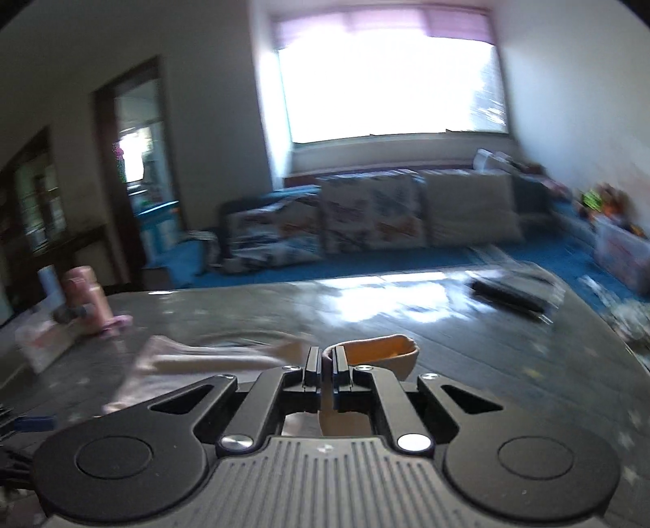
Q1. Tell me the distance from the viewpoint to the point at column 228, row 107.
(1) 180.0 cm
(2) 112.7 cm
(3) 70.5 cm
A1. 1

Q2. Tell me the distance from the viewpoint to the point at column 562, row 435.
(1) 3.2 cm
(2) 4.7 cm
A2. 2

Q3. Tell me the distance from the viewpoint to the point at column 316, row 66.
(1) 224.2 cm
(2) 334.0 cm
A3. 1

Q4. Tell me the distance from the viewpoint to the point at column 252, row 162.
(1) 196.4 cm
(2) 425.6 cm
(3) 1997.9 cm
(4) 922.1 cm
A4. 1

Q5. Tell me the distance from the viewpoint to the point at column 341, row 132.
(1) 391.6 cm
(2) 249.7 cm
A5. 2

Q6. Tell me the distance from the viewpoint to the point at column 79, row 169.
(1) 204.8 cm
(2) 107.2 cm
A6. 1

